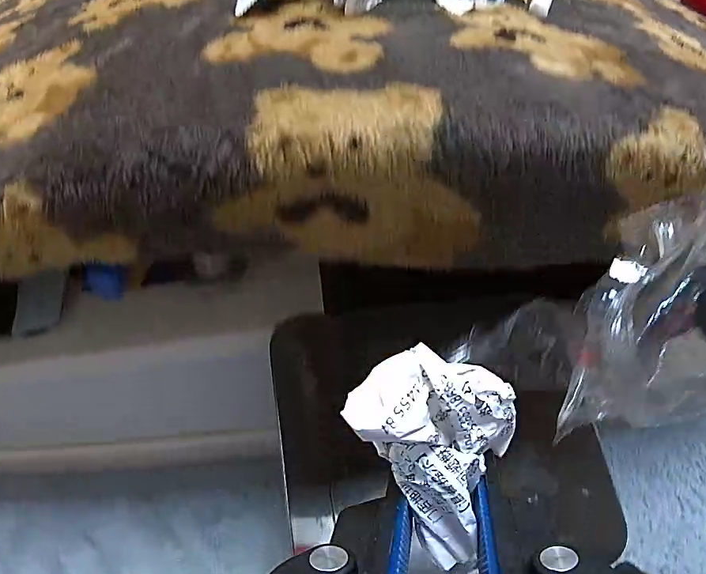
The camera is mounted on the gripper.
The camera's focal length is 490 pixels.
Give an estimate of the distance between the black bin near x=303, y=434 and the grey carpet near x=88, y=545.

Around 36.1cm.

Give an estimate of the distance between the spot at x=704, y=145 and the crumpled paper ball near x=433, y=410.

Around 22.8cm.

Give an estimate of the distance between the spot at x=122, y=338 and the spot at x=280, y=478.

Around 24.2cm.

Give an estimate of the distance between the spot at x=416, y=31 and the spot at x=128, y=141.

Around 16.7cm.

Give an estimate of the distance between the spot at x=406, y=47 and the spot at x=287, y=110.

Around 8.6cm.

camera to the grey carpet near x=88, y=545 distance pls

Its depth is about 42.0cm.

